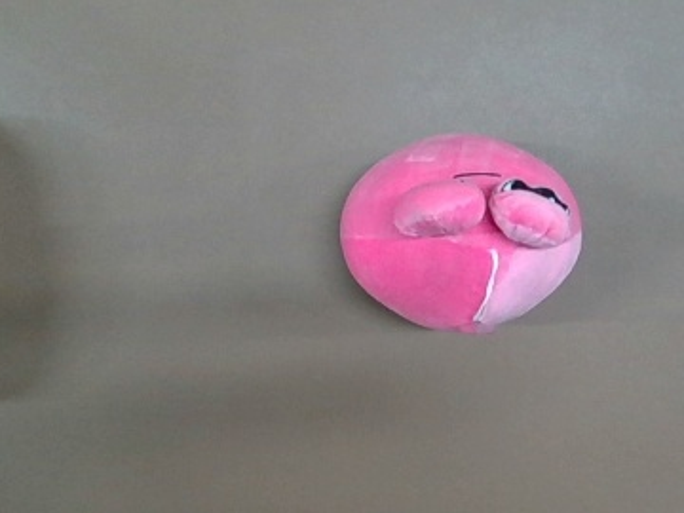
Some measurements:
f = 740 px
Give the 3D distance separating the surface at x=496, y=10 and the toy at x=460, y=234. Just about 240 mm.
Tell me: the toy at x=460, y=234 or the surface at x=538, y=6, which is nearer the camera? Closer: the toy at x=460, y=234
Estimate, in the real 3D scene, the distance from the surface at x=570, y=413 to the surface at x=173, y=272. Close to 384 mm.
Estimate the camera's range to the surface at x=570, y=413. The camera is 656 mm from the surface at x=570, y=413.
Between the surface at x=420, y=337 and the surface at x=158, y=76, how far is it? Looks like 324 mm.
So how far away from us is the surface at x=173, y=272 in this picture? Estimated at 684 mm.
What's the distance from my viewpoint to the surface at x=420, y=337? About 664 mm.
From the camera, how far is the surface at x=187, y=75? Somewhere near 662 mm.
